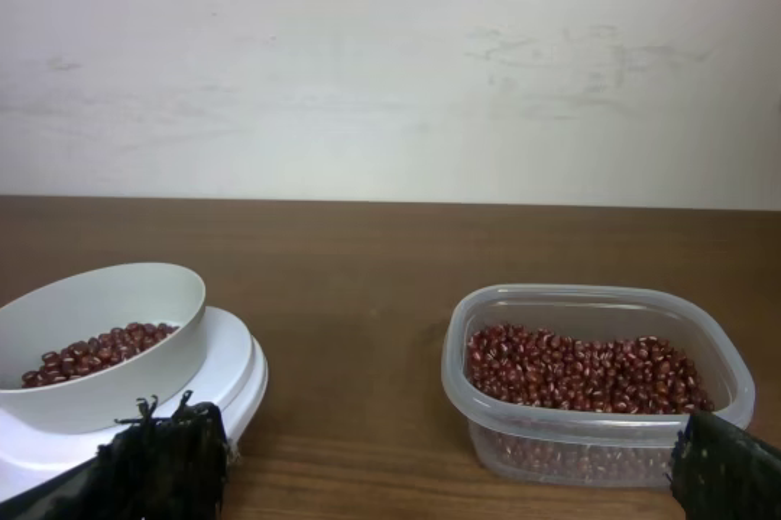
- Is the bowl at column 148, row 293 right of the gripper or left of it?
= left
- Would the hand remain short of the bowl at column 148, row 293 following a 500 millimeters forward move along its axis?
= no
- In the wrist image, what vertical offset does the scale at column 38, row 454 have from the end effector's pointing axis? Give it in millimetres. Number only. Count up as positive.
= -127
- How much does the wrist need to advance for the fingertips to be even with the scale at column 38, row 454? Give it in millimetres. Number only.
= 109
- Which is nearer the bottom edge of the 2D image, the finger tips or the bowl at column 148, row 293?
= the finger tips
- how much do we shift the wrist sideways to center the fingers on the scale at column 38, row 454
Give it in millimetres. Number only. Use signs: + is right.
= -224
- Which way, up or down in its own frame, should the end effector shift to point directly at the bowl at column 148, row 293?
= down
